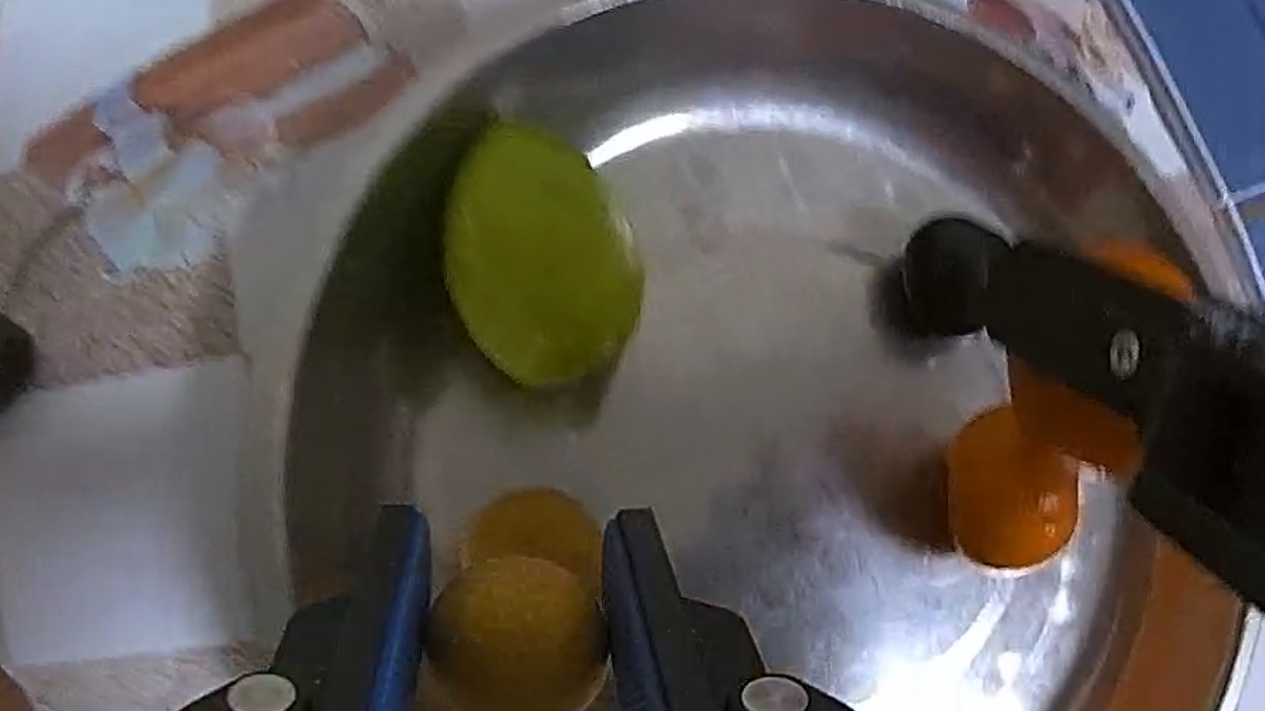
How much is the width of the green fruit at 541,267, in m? roughly 0.036 meters
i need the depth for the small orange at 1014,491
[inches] Around 5.9 inches.
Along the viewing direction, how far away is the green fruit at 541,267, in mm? Looks like 162 millimeters.
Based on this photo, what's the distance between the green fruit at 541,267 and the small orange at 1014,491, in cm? ~10.5 centimeters
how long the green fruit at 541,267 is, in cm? Roughly 5.2 centimeters.
